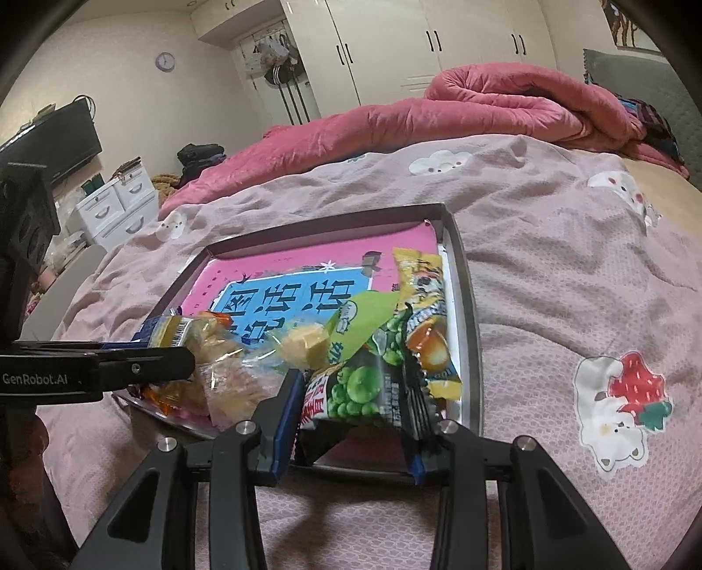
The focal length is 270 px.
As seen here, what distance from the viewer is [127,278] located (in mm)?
386

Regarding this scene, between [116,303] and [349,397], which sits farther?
[116,303]

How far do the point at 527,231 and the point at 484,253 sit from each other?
4.4 centimetres

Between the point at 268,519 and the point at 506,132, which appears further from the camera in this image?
the point at 506,132

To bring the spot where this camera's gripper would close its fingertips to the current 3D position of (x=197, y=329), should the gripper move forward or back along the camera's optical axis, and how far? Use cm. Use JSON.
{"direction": "forward", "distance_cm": 2.4}

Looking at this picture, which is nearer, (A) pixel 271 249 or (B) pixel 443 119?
(A) pixel 271 249

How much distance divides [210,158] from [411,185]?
7.083 feet

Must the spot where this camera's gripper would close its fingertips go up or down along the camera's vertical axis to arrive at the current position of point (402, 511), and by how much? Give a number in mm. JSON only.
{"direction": "down", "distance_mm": 57}

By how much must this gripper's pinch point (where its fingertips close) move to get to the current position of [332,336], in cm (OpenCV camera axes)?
(-1.0, -2.1, 1.5)

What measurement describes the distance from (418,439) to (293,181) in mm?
467

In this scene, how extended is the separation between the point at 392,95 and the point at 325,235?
7.947 feet

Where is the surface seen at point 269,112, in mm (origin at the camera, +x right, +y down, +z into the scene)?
(-972, -2404, 2600)

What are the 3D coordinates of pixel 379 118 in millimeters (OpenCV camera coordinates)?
(75, -455, 532)

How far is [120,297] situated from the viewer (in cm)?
34.6

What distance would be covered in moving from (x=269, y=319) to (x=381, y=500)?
0.541 feet

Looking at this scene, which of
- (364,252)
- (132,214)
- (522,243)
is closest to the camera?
(522,243)

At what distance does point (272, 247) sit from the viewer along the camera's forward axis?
305 millimetres

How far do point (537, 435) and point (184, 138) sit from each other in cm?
272.7

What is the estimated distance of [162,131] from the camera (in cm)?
147.9

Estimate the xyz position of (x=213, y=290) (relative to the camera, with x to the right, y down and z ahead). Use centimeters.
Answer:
(-15.8, -2.0, 28.8)

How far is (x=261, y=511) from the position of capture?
4.37 inches

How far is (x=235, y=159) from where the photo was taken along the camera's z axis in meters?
0.76

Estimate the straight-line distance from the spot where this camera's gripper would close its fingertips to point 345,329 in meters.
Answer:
0.03

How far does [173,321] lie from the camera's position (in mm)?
147

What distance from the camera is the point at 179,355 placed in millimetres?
127

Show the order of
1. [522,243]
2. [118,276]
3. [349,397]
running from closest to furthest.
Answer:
1. [349,397]
2. [522,243]
3. [118,276]

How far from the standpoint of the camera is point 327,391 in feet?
0.29
